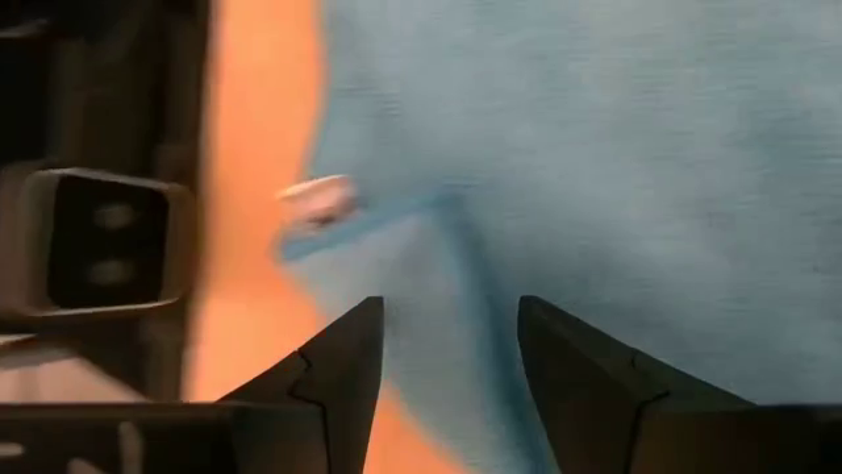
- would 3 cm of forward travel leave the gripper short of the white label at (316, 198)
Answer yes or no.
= yes
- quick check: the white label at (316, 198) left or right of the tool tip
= left
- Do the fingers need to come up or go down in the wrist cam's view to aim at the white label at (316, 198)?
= up
